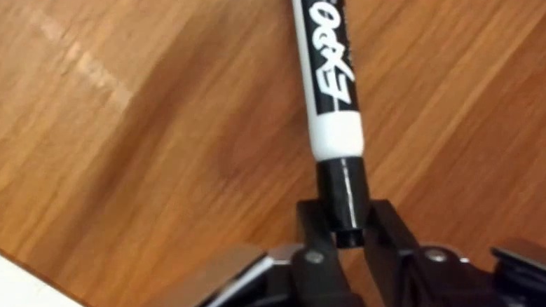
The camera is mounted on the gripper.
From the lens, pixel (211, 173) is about 19.7 cm away.
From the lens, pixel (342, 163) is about 16.5 cm away.
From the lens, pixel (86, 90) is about 18.9 cm away.
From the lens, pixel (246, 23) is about 19.2 cm away.
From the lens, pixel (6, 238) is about 19.2 cm away.
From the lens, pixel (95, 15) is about 18.6 cm away.
